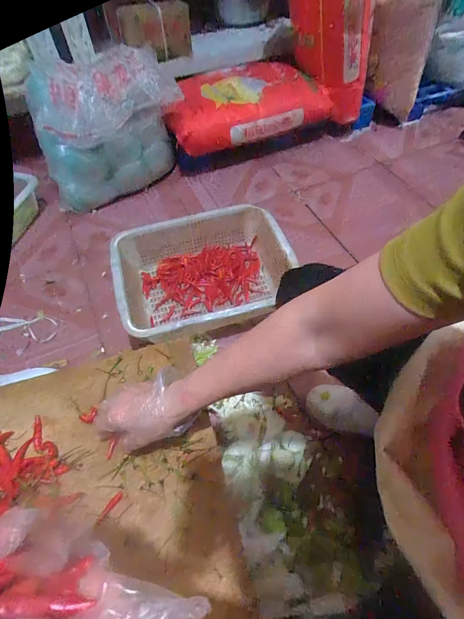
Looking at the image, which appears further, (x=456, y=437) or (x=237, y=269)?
(x=237, y=269)

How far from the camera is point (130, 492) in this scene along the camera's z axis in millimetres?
477

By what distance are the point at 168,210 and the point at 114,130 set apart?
35.3 centimetres

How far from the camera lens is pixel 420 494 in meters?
0.350

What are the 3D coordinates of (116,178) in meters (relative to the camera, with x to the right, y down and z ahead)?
(-0.409, -0.465, 1.173)

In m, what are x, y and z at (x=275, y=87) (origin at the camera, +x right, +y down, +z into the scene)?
(0.151, -0.764, 1.140)

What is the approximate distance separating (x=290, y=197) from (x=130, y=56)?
668 millimetres

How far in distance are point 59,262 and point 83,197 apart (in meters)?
0.292

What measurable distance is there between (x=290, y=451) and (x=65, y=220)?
3.573ft

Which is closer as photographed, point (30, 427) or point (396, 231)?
point (30, 427)

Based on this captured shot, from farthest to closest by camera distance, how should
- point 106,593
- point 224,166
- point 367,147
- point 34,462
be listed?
point 224,166 → point 367,147 → point 34,462 → point 106,593

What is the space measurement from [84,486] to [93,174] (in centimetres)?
101.6

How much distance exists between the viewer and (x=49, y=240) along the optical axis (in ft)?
3.737

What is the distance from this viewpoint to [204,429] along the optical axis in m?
0.516

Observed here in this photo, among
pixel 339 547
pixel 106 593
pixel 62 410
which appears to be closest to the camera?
pixel 106 593

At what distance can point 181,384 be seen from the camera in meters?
0.416

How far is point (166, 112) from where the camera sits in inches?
43.69

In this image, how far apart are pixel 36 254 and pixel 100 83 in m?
0.567

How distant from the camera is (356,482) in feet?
2.337

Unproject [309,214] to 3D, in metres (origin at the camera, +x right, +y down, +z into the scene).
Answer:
(0.293, -0.361, 1.257)

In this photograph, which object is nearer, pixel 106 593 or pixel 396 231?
pixel 106 593

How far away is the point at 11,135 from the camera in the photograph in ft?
4.186

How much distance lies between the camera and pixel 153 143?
1.143 metres
